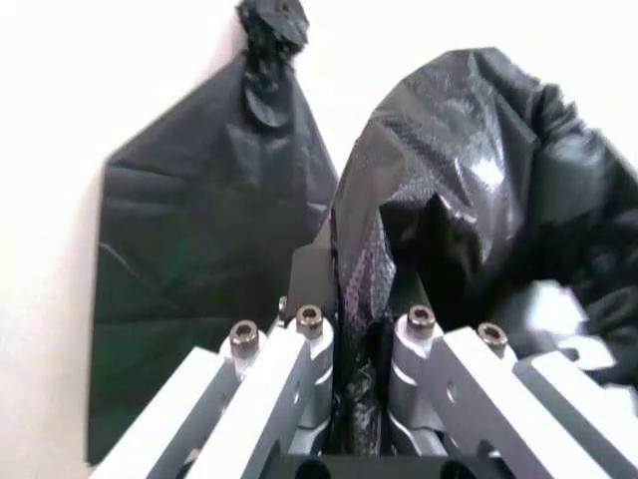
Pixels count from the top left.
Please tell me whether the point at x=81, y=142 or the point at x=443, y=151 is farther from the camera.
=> point at x=81, y=142
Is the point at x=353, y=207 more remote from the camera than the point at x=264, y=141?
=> no
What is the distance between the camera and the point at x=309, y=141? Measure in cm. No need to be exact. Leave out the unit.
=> 42
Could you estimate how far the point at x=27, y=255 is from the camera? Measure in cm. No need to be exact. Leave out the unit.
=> 31
